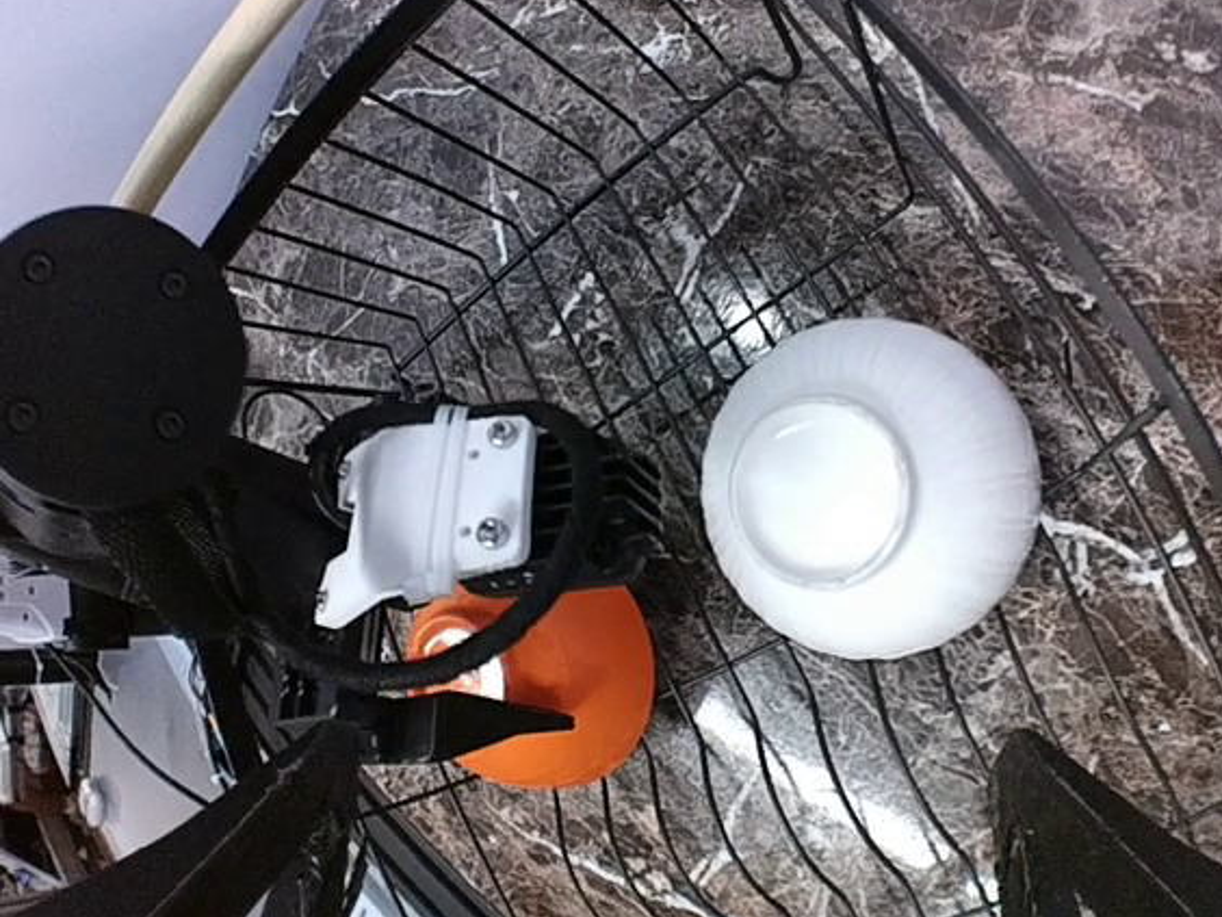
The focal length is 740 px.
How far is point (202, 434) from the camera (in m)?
0.11
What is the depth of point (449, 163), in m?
0.42
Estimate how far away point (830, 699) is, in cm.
27.9
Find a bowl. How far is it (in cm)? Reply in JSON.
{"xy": [874, 467], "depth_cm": 19.2}
